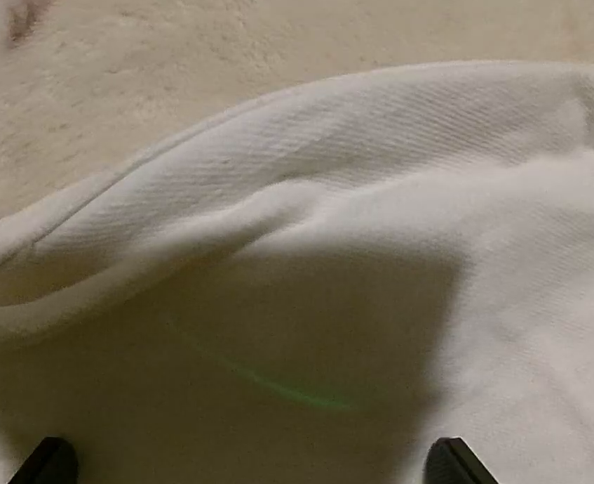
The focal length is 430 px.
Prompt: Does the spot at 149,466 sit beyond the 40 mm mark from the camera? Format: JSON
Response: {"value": true}

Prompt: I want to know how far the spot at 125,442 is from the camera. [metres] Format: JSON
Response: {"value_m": 0.09}

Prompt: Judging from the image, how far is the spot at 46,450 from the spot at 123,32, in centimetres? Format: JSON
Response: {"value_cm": 11}

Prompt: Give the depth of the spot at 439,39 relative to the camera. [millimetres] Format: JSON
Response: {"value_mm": 116}

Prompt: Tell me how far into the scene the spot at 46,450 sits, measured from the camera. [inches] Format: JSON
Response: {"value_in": 3}

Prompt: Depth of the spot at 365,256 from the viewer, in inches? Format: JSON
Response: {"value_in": 4}

